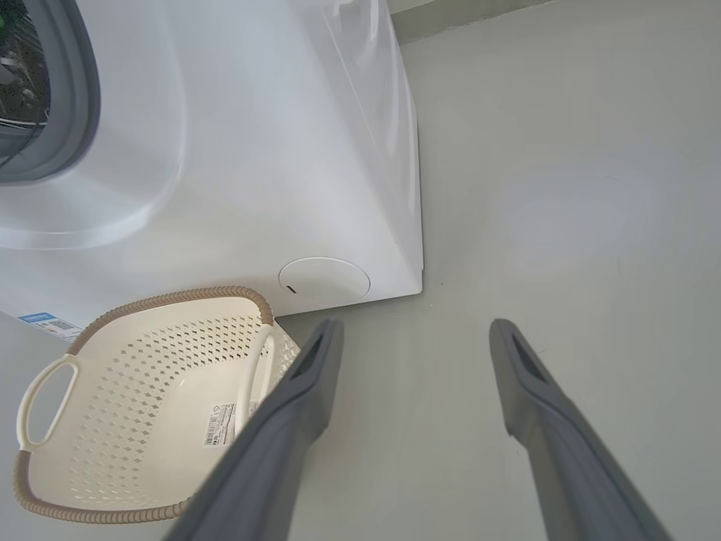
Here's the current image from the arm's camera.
Q: Does the basket at (x=172, y=301) sit beyond the 20 cm mark from the camera?
A: yes
Q: From the viewpoint of this shot, is pixel (x=157, y=285) under 30 cm away?
A: no
Q: Can you estimate how far pixel (x=545, y=172) is from the basket at (x=172, y=301)? Round it.
A: 54 cm
Q: What distance separates pixel (x=545, y=172) from the camera? Round it.
A: 52 cm
Q: In this image, which is closer: pixel (x=619, y=213) or pixel (x=441, y=147)?
A: pixel (x=619, y=213)
Q: How far does pixel (x=633, y=333) lie from the point of view of this shot? Round it.
A: 36 cm
